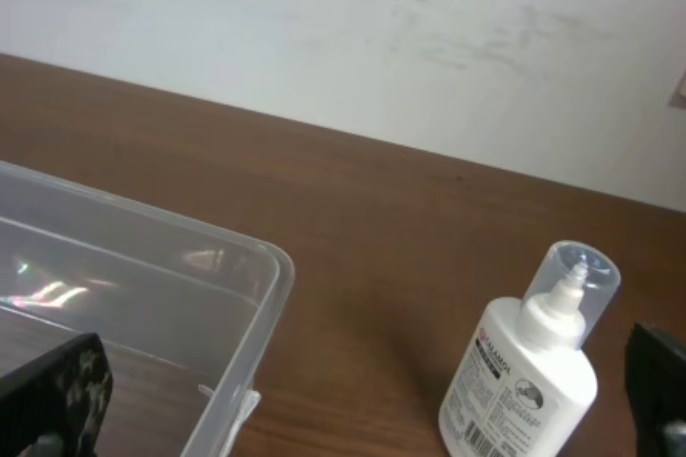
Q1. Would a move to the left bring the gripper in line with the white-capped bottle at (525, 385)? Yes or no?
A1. no

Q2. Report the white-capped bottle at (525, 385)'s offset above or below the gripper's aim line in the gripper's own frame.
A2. down: 10.3 cm

